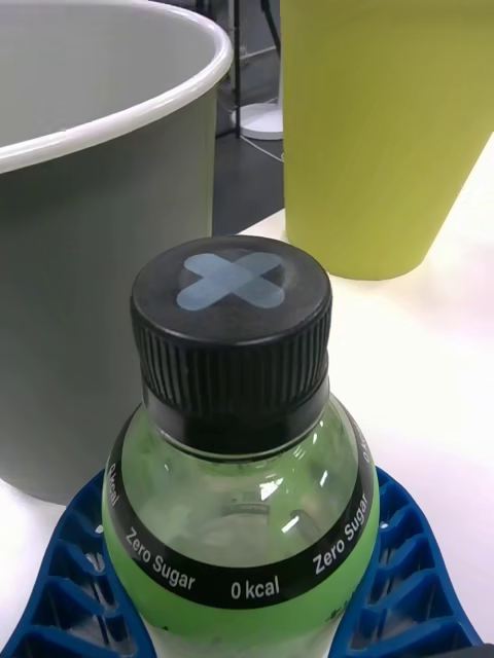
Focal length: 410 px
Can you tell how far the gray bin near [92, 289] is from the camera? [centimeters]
I'd estimate 13.1 cm.
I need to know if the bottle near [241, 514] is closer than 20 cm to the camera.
Yes
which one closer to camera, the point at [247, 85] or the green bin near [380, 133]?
Going with the green bin near [380, 133].
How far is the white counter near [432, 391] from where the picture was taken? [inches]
About 12.5 in from the camera.
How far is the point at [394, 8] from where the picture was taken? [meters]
It's roughly 0.230 m from the lens.
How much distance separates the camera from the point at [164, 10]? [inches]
About 7.3 in from the camera.
